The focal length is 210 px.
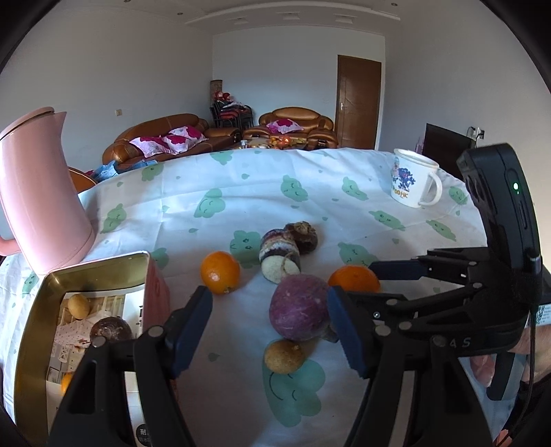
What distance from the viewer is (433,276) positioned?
0.461 ft

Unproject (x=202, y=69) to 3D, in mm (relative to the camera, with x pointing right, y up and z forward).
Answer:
(-1360, 3354, 3108)

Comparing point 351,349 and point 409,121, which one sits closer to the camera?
point 351,349

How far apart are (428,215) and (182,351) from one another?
1.388 feet

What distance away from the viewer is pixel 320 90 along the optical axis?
3.300 metres

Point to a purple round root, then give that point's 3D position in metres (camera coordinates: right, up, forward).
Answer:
(299, 306), at (0.019, -0.045, 0.127)

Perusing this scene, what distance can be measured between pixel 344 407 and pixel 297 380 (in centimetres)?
4.2

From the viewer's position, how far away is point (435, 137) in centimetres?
126.4

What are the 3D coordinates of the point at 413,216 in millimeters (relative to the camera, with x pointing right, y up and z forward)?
(254, 34, 310)

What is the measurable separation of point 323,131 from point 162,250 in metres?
3.564

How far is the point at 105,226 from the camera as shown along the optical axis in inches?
10.90

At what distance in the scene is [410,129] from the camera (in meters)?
2.268

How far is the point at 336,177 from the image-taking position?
1.260ft

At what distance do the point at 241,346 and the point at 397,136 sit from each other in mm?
3771

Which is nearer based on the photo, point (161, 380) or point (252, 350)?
point (161, 380)

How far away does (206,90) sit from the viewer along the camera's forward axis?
3.439m

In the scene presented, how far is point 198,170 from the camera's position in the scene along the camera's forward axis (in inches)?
13.47

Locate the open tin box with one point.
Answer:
[38, 309]

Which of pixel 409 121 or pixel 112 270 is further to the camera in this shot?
pixel 409 121
